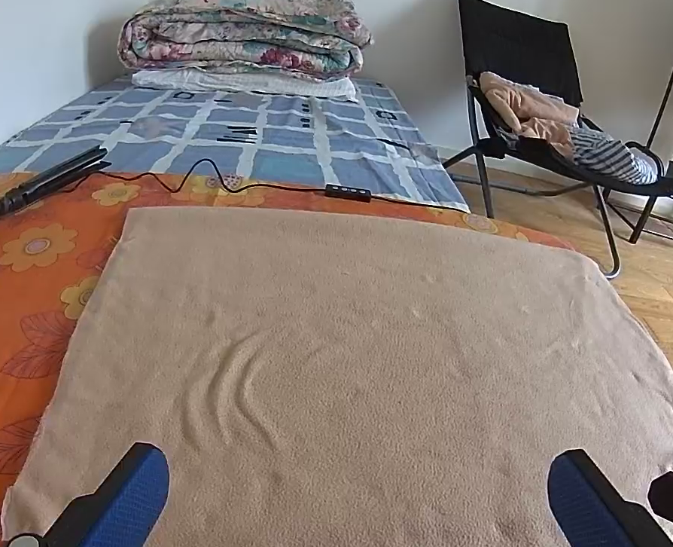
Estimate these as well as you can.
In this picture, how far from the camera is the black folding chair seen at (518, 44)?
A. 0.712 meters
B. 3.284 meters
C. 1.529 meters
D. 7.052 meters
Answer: C
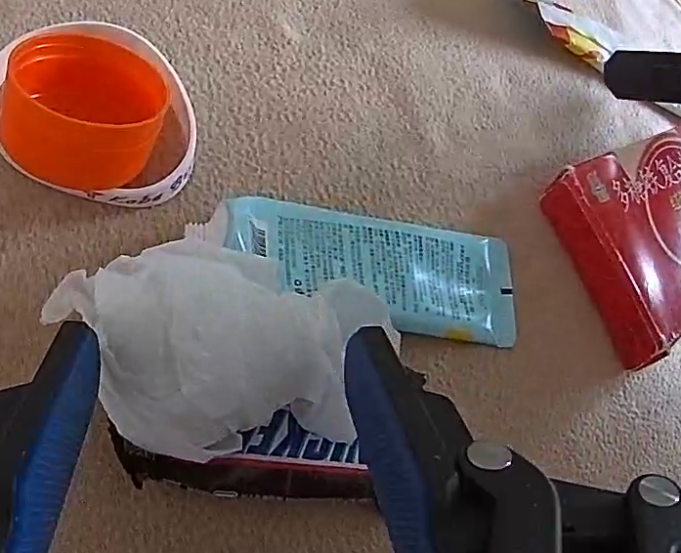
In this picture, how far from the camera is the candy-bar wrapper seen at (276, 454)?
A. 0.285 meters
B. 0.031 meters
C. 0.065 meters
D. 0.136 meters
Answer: D
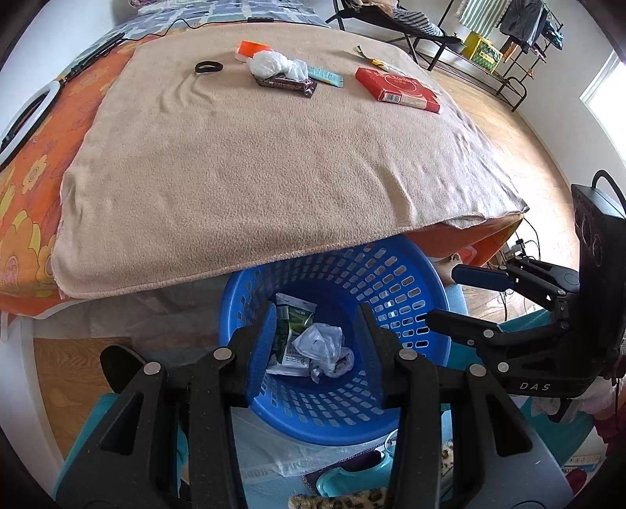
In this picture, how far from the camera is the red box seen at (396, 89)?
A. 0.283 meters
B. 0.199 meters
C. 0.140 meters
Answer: A
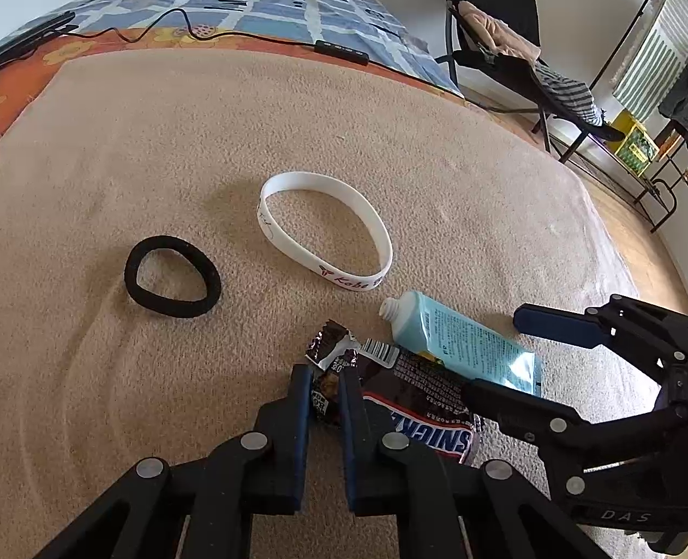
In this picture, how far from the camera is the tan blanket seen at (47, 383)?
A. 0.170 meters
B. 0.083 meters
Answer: B
